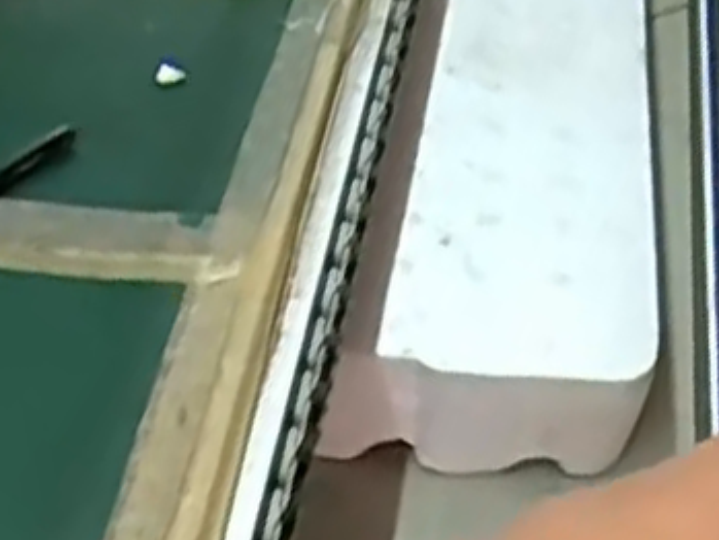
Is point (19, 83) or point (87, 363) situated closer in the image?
point (87, 363)

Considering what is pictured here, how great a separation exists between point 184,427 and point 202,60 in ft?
0.49

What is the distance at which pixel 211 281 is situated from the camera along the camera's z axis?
382 mm

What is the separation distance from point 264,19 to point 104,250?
0.383 feet

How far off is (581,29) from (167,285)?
255mm

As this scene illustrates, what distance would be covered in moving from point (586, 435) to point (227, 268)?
144 mm

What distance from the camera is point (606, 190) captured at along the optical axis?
1.610 ft

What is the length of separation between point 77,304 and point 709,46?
355 millimetres

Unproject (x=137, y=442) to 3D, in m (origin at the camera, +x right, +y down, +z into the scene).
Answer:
(-0.053, 0.041, 0.347)

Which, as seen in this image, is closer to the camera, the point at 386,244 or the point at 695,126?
the point at 386,244

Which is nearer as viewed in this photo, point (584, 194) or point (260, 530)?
point (260, 530)

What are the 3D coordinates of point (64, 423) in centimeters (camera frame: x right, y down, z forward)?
(-7.1, 3.7, 35.3)

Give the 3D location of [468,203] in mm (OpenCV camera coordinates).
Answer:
(39, -24, 493)

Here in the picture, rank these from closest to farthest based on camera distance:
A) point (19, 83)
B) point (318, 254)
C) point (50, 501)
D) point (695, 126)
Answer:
point (50, 501) → point (318, 254) → point (19, 83) → point (695, 126)

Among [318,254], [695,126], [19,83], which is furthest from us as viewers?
[695,126]

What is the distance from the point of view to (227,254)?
38.8 centimetres

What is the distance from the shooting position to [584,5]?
57.7 centimetres

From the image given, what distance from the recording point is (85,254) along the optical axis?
1.291ft

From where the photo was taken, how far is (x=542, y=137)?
1.668 ft

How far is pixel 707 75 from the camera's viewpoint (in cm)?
60.2

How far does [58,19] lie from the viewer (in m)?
0.47

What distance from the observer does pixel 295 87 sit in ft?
1.45

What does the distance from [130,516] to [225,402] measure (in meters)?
0.04
